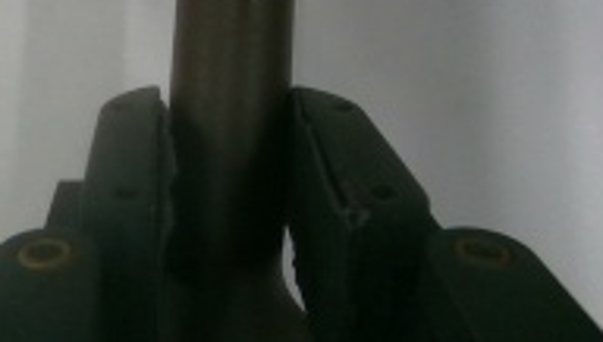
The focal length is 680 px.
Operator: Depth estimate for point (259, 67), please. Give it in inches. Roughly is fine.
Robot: The camera is 3 inches from point (259, 67).
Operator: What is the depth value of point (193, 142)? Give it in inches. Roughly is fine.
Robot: About 3 inches from the camera.
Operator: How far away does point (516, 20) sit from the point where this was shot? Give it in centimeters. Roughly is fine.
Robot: Somewhere near 17 centimeters.
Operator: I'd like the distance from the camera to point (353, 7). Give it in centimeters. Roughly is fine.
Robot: The camera is 16 centimeters from point (353, 7).
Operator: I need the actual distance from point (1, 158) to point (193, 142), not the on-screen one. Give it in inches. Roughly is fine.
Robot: Somewhere around 3 inches.
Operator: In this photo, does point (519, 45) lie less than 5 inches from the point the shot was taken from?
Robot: No.
